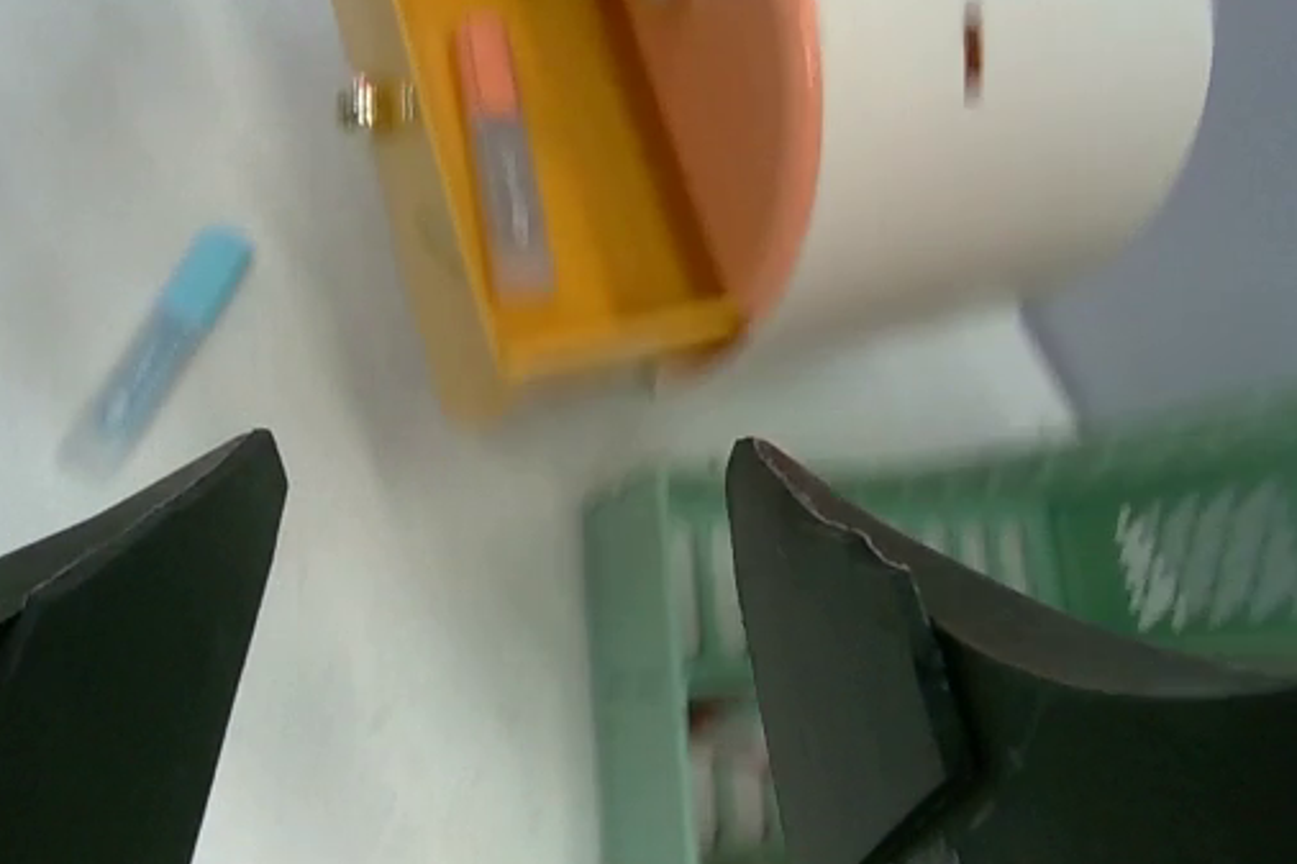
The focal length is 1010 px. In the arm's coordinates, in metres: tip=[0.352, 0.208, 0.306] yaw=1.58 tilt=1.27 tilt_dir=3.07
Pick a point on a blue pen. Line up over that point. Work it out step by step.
Blue pen: at (198, 293)
Going straight down, the gripper lands at: (343, 633)
Offset right in the picture ~ -0.073 m
Offset up in the picture ~ 0.135 m
Picture right, in the arm's axes = (cos(yaw), sin(yaw)) = (cos(1.58), sin(1.58)) = (-0.009, 1.000)
Picture up, in the arm's axes = (-sin(yaw), cos(yaw)) = (-1.000, -0.009)
Move = offset right * picture right + offset up * picture up = -0.073 * (-0.009, 1.000) + 0.135 * (-1.000, -0.009) = (-0.134, -0.074) m
New position = tip + move = (0.352, 0.208) + (-0.134, -0.074) = (0.218, 0.134) m
Length of the move = sqrt((-0.134)**2 + (-0.074)**2) = 0.153 m
Lined up before the move (within 0.02 m)? 0.153 >= 0.02, so no
